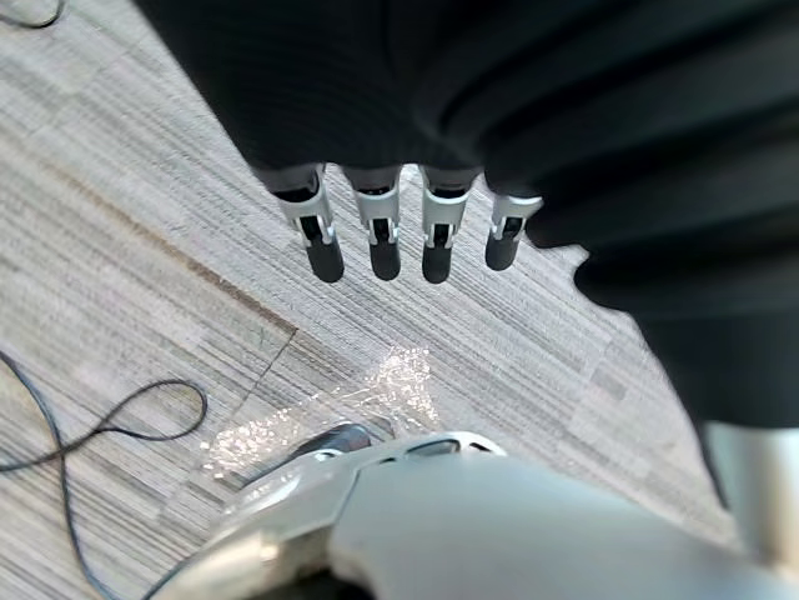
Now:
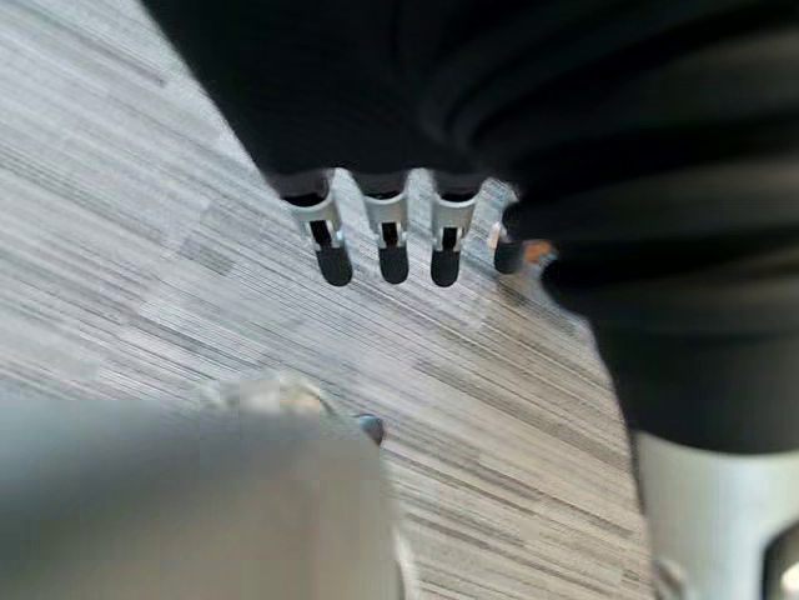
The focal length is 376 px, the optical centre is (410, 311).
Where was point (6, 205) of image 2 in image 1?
[288, 237]
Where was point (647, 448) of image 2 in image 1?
on the gripper
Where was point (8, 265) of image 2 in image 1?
[282, 290]
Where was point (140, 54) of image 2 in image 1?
hidden
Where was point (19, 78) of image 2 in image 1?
hidden
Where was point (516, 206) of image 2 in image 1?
on the gripper
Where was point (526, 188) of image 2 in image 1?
on the gripper
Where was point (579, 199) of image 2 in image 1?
on the gripper
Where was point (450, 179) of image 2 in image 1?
on the gripper
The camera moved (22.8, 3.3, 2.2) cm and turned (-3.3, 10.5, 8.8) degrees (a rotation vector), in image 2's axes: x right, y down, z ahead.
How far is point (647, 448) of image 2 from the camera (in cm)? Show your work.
Match in image 1: it moves with the camera, so can't triangulate
Estimated depth ≈ 6.8 cm
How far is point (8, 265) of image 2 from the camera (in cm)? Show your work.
Match in image 1: (282, 290)
Lens distortion: small
With the camera's turn undone = (282, 290) rotated by (3.3, -10.5, -8.8) degrees = (195, 293)
Disparity in x = 195 − 8 = 187 px
Pixels from centre = 195 − 410 = -215 px
Depth = (focal length × move right − pixels from centre × move ahead) / disparity = (376 × 22.8 − (-215) × 2.2) / 187 = (8572.8 − (-473)) / 187 = 9045.8 / 187 = 48.4 cm
